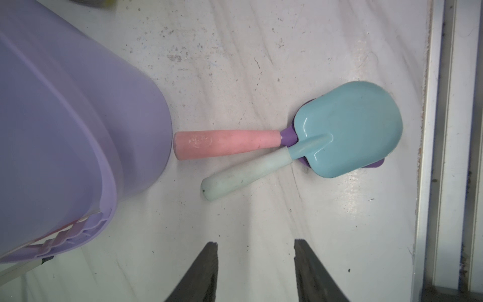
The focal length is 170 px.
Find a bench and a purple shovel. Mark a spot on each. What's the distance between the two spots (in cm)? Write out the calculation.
Bench: pixel (261, 65), depth ~ 18.7 cm
Purple shovel: pixel (227, 143), depth ~ 15.3 cm
Gap in the image plane ~ 8.9 cm
Depth gap = 18.7 - 15.3 = 3.4 cm
Distance = sqrt(gap in the image plane**2 + depth gap**2) = sqrt(8.9**2 + 3.4**2) = 9.5 cm
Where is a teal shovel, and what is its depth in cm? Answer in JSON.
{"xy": [347, 130], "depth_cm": 15.3}
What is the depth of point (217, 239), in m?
0.20
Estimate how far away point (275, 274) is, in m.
0.19
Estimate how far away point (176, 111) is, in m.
0.20
